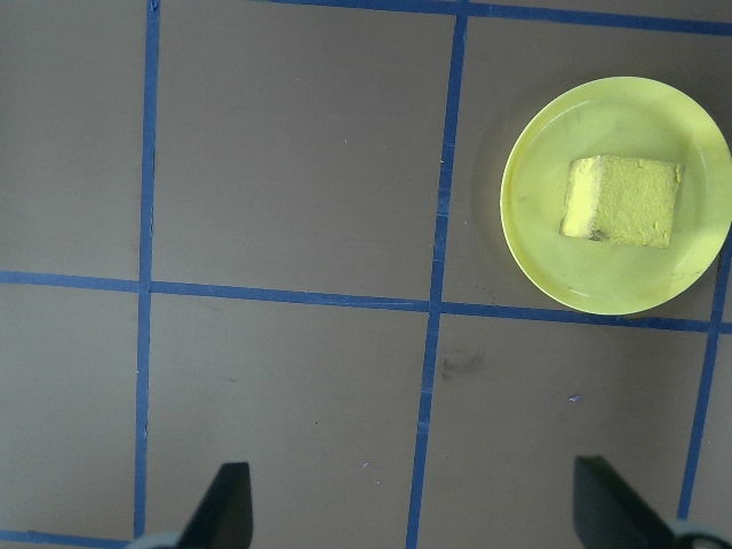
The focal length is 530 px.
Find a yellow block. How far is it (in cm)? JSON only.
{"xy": [623, 200], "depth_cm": 36.9}
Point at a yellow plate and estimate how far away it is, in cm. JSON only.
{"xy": [538, 229], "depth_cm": 43.1}
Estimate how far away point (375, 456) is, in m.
0.463
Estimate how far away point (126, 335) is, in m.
0.449
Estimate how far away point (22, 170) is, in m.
0.431
